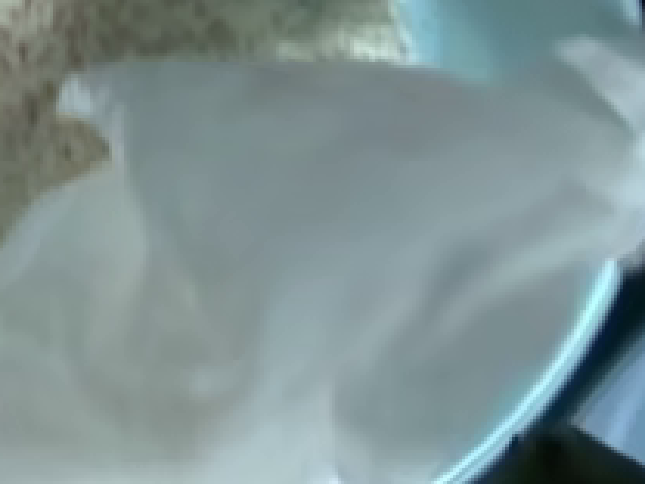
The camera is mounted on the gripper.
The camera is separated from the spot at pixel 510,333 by thirteen centimetres.
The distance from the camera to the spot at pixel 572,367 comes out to thirteen centimetres.
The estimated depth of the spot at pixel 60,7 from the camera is fourteen centimetres.
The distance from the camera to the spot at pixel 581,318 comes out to thirteen centimetres.
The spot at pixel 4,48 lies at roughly fourteen centimetres from the camera.
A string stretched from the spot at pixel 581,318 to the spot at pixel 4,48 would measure eight centimetres.
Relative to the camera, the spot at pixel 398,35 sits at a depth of sixteen centimetres.
